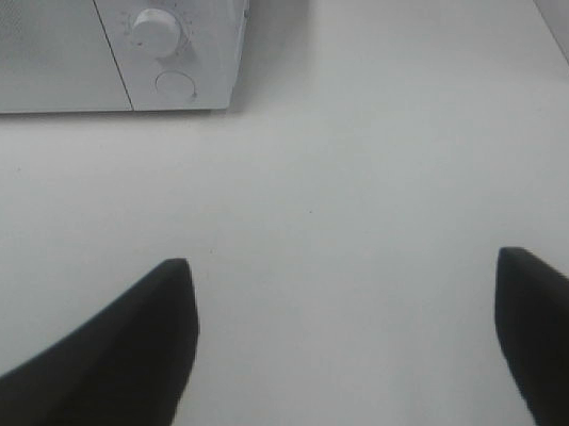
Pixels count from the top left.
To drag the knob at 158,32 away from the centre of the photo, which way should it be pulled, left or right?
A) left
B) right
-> A
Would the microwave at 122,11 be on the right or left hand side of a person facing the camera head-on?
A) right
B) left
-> A
